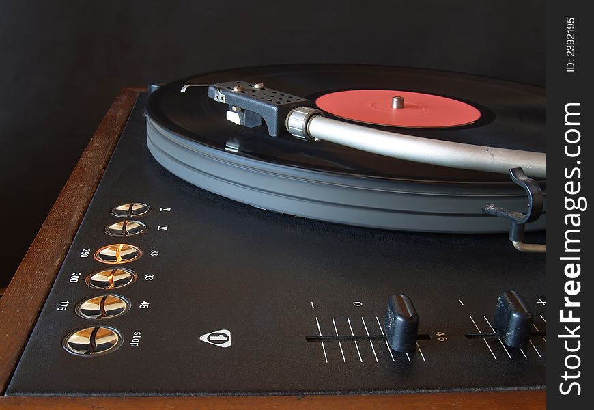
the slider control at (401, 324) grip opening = 1.3 centimeters.
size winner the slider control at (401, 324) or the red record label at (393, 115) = The red record label.
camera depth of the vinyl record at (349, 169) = 52.3 centimeters.
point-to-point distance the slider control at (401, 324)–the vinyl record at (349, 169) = 12.7 centimeters.
